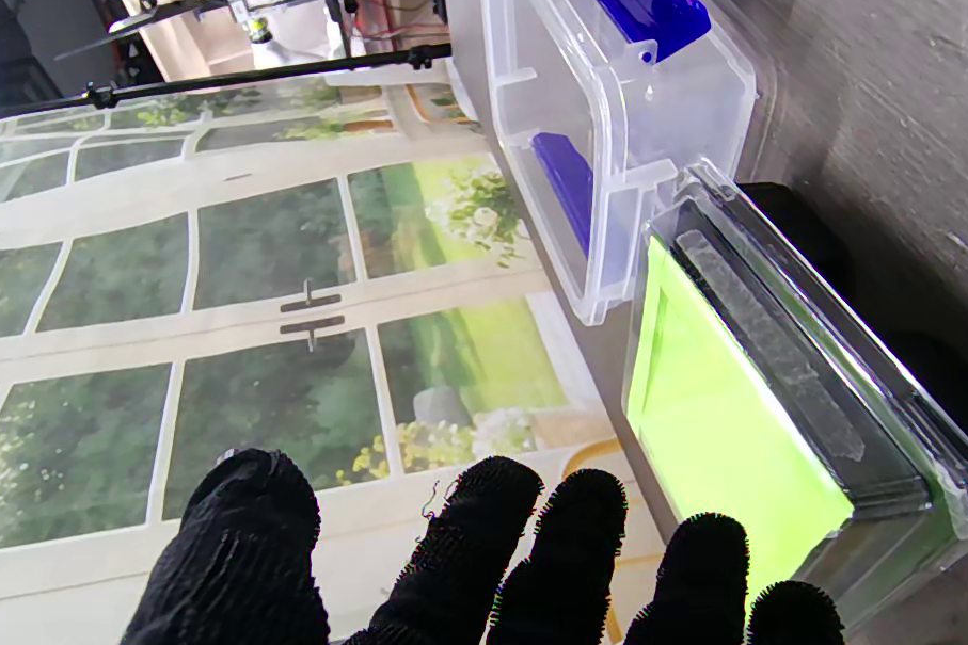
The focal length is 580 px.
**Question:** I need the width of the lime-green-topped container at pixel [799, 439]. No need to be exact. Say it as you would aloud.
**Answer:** Fourteen centimetres

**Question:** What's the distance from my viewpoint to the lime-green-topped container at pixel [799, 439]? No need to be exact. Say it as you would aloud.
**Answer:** Sixteen centimetres

